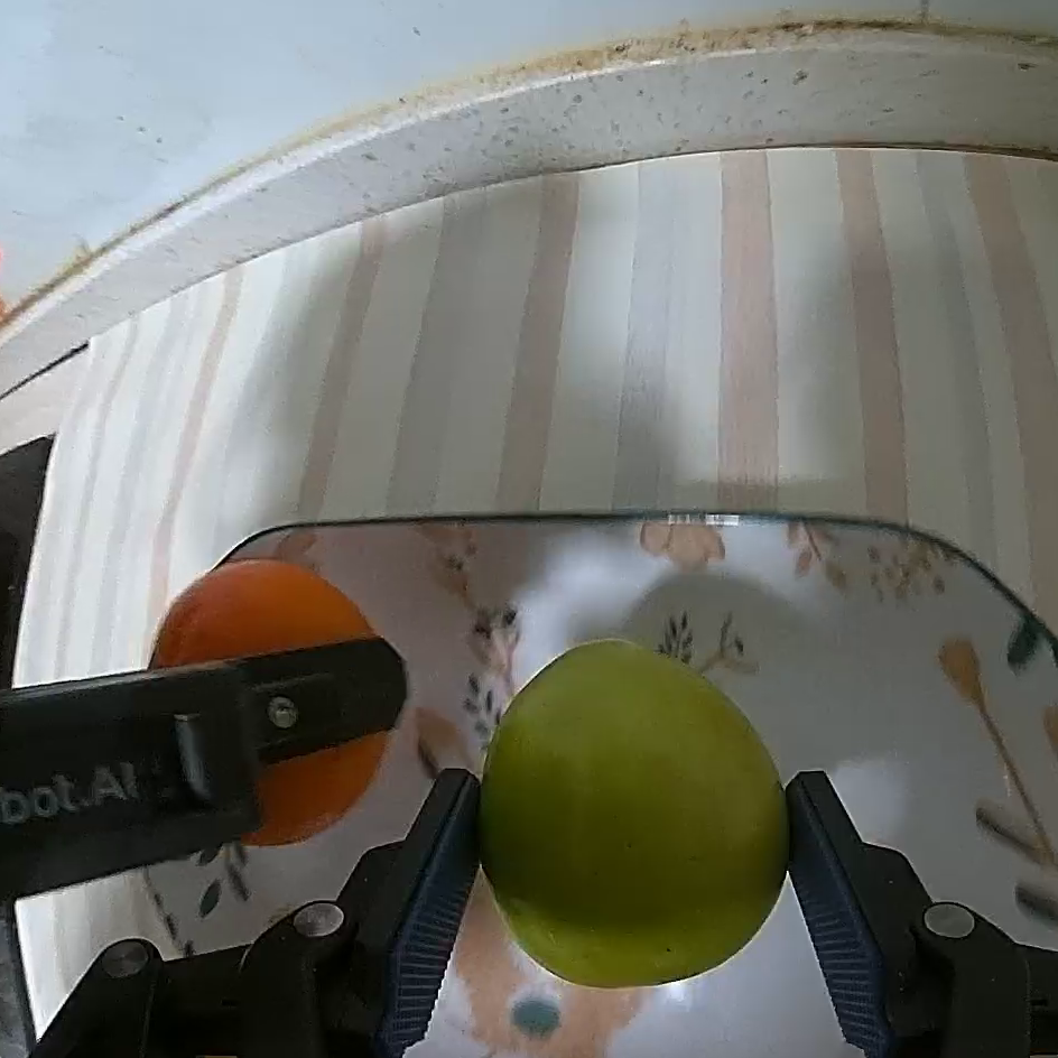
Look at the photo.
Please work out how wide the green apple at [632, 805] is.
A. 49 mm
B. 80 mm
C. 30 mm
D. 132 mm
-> A
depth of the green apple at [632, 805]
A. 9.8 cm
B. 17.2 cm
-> A
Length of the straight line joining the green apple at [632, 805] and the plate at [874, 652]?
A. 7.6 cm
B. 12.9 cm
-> A
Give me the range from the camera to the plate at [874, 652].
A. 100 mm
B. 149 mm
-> B
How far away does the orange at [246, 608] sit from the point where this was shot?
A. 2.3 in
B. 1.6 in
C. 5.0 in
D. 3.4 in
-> C
